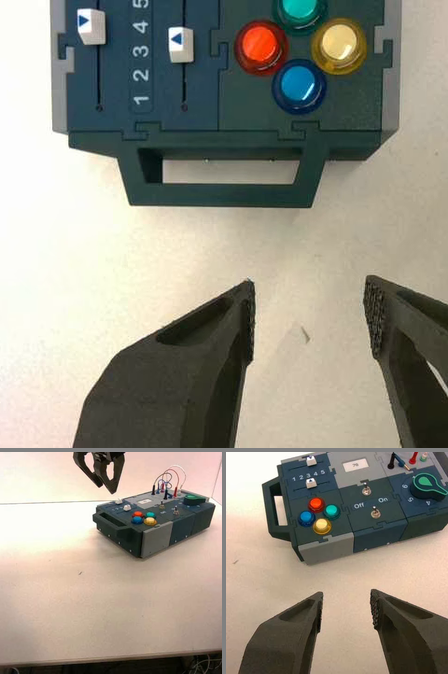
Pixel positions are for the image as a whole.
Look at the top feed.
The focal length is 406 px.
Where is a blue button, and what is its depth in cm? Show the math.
Location: (299, 85)
Endpoints: (299, 60), (299, 114)
Span in pixels = 114 - 60 = 54 px
Actual span ≈ 3.1 cm
Distance from the camera = focal length * actual span / span in pixels = 406 * 3.1 / 54 = 23.3 cm
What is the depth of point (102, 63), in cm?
25.1
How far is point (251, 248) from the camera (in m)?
0.34
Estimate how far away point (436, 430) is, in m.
0.10
